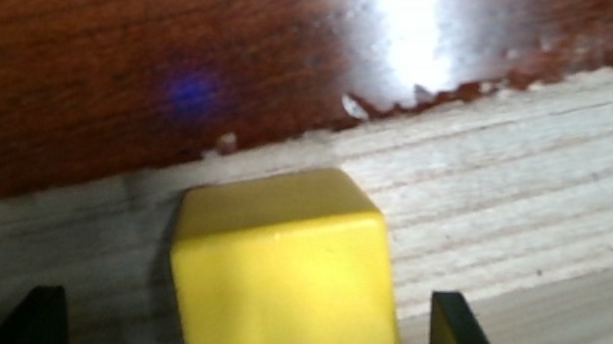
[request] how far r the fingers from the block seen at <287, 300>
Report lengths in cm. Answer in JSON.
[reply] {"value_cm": 3}
